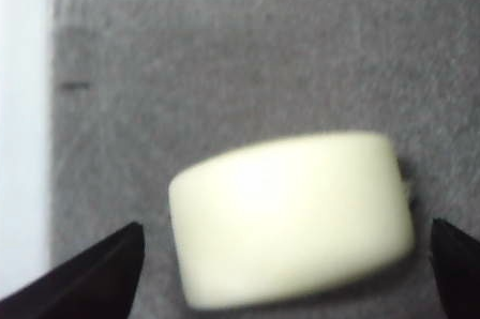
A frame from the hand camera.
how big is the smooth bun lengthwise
2.5in
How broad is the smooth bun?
1.5in
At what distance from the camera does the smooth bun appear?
4.5in
